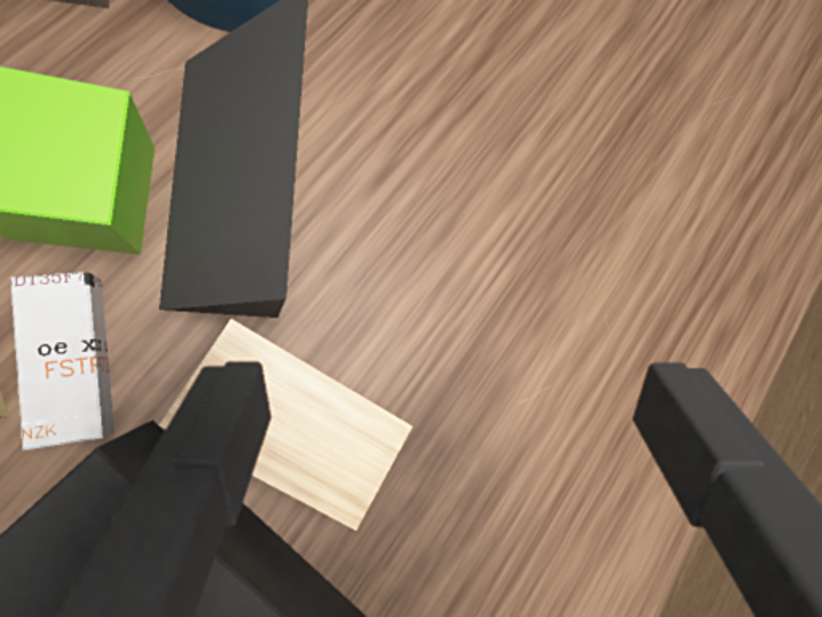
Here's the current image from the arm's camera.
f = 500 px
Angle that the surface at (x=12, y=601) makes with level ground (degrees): 0 deg
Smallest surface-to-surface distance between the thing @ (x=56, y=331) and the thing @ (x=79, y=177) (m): 0.011 meters
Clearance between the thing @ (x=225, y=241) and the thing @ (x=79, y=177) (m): 0.008 meters
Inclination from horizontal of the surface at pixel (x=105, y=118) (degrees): 0 deg
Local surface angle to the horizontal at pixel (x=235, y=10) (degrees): 87 deg
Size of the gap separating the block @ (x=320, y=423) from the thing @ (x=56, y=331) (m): 0.022 meters
